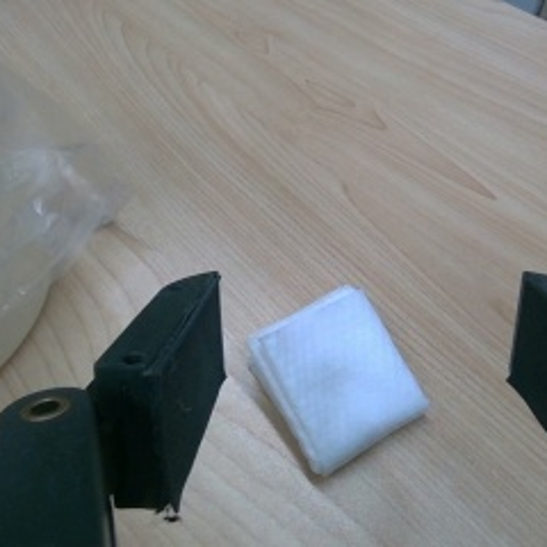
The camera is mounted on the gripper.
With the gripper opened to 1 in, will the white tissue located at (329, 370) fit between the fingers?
no

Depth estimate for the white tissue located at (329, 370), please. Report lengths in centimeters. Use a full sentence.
The camera is separated from the white tissue located at (329, 370) by 16.4 cm.

